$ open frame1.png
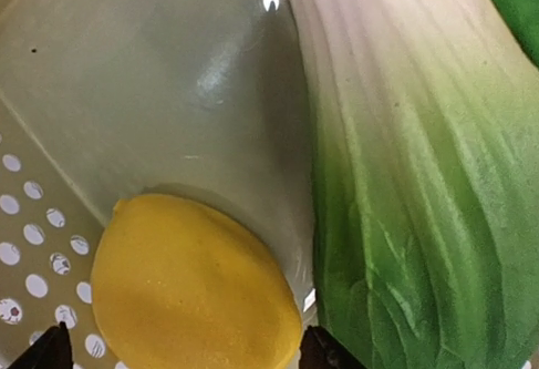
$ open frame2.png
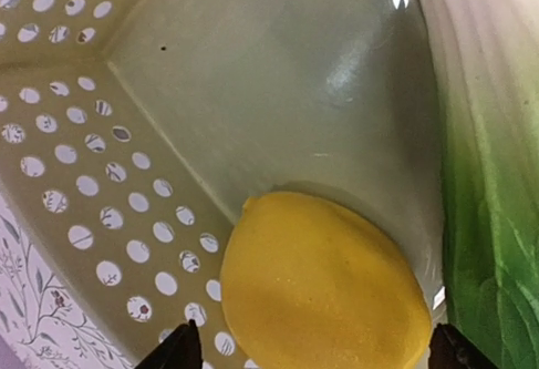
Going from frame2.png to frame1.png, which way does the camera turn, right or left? right
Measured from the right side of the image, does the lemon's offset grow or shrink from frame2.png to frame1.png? grow
